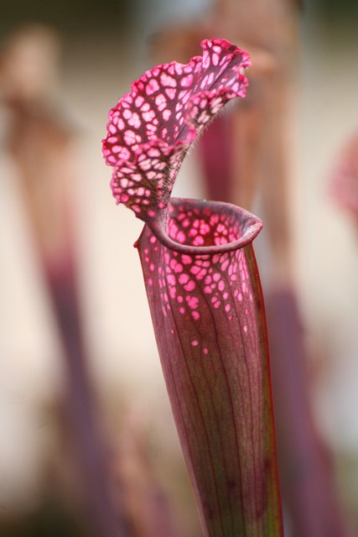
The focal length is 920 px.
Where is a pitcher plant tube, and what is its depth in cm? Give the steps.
Pixel: (200, 291)
Edge pixels: (163, 66), (247, 536)
Span in the image = √((247 − 163)² + (536 − 66)²) = 477 px
Real span ≈ 17.0 cm
Depth = focal length × real span / span in the image = 920 × 17.0 / 477 = 32.8 cm
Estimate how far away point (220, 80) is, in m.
0.311
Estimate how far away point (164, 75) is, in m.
0.316
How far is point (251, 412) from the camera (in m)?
0.337
